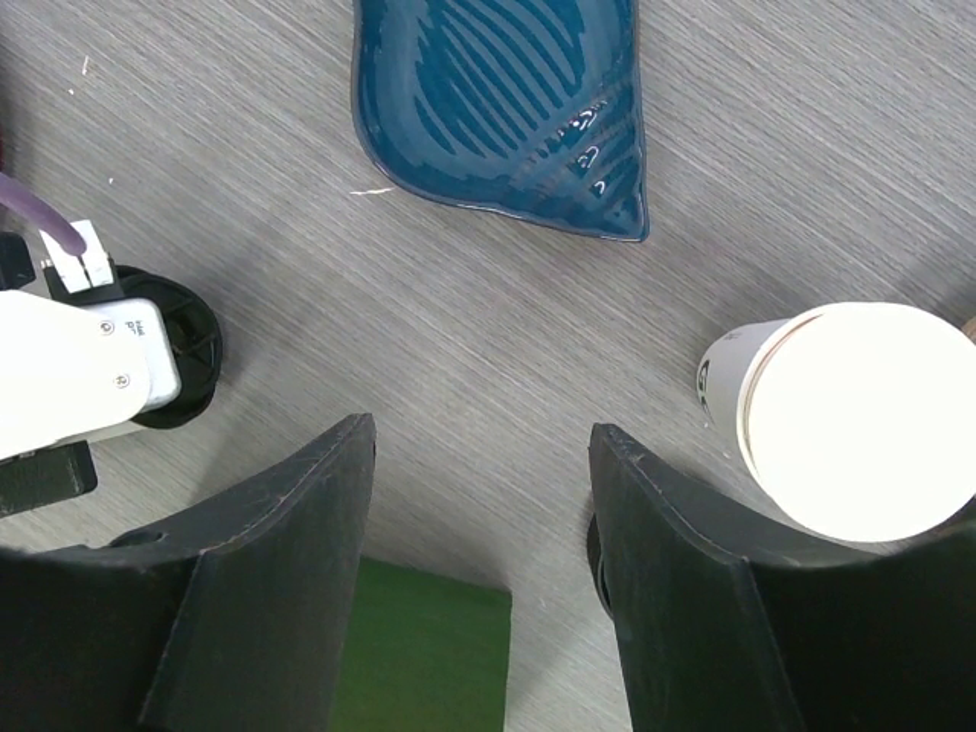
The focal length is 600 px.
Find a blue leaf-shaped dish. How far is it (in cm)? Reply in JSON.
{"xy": [496, 105], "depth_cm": 32.1}
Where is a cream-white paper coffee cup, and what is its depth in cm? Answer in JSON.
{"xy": [845, 400], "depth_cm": 21.6}
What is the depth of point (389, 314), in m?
0.35
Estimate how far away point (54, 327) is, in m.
0.20
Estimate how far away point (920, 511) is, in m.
0.22
